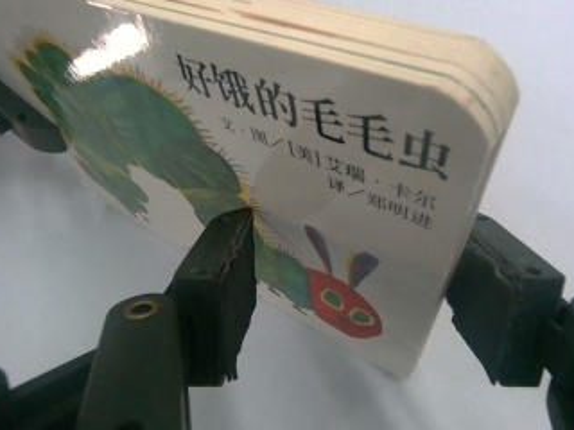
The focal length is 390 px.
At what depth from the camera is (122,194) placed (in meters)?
0.19

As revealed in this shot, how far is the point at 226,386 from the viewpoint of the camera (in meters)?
0.15

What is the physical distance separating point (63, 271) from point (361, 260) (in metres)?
0.17

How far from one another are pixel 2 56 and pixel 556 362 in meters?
0.19

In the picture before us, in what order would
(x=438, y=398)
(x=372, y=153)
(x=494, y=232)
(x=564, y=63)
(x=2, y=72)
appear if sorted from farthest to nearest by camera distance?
(x=564, y=63)
(x=2, y=72)
(x=438, y=398)
(x=494, y=232)
(x=372, y=153)

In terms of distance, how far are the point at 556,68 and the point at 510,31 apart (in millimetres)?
55

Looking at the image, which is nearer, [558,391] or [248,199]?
[558,391]

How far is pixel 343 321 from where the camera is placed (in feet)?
0.41

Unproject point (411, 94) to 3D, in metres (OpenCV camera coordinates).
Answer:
(0.016, -0.016, 0.050)

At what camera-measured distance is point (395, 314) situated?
0.09 meters

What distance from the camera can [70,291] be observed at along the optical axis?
192 mm

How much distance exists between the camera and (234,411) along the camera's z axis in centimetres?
14.7

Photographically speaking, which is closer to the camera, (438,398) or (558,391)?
(558,391)

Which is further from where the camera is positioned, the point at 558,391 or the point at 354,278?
the point at 354,278

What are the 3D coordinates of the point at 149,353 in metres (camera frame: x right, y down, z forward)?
(-0.020, 0.021, 0.060)

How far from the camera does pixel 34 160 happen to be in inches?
10.20

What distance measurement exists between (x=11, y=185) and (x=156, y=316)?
0.23 meters

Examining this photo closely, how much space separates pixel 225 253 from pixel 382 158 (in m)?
0.04

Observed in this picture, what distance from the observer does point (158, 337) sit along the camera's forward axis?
63mm

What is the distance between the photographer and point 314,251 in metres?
0.09

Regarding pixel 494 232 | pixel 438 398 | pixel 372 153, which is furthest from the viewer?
pixel 438 398

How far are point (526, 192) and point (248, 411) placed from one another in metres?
0.16

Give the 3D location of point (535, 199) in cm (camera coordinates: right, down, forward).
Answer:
(12.2, -0.7, 18.3)
